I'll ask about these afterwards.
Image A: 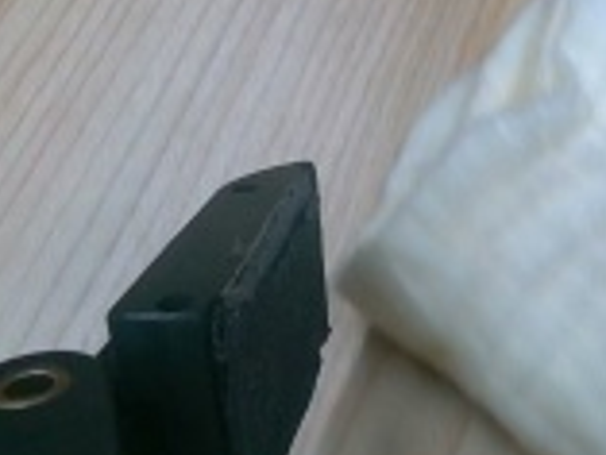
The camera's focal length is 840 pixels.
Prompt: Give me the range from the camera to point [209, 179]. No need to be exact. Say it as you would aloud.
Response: Thirteen centimetres.

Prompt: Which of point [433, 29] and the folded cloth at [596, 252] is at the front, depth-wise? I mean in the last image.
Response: The folded cloth at [596, 252].

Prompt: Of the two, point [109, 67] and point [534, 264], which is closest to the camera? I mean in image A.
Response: Point [534, 264].

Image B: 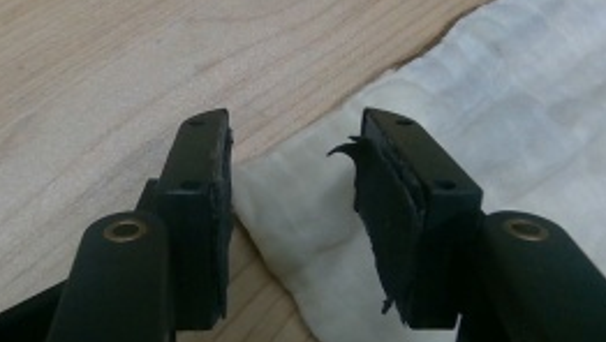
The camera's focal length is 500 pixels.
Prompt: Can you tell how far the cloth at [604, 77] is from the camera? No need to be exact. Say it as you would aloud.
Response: Fourteen centimetres.

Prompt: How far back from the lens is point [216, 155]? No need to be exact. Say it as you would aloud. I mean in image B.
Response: Eight centimetres.

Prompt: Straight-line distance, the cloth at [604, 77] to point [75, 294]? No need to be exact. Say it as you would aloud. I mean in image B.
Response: Fourteen centimetres.

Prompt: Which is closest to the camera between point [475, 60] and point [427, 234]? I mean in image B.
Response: Point [427, 234].

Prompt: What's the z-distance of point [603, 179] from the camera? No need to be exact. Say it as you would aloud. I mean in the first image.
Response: Twelve centimetres.

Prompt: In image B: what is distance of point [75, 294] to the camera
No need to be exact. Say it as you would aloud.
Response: Six centimetres.

